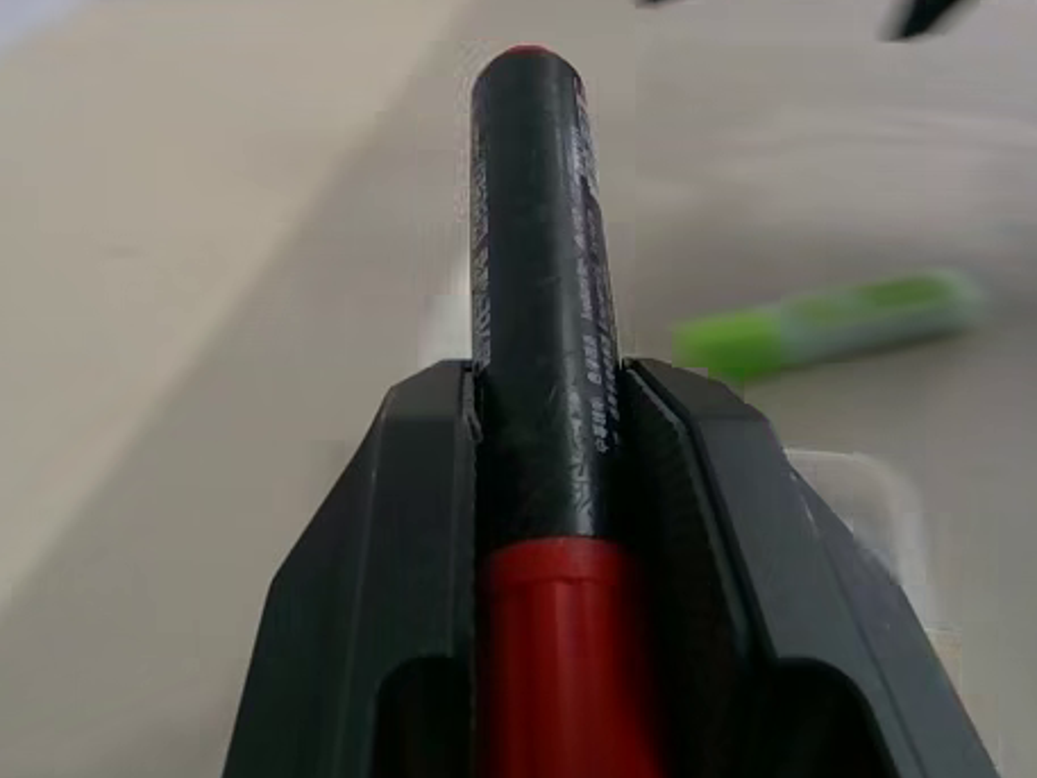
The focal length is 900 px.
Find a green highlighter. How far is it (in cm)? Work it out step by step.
Location: (824, 325)
Opposite edges: (822, 291), (838, 358)
Size in pixels = sqrt((838 - 822)^2 + (358 - 291)^2) = 69 px
Real size ≈ 2.5 cm
Distance from the camera = focal length * real size / size in pixels = 900 * 2.5 / 69 = 32.6 cm
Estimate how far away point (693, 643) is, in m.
0.066
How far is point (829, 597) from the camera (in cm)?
6.1
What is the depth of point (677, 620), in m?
0.069
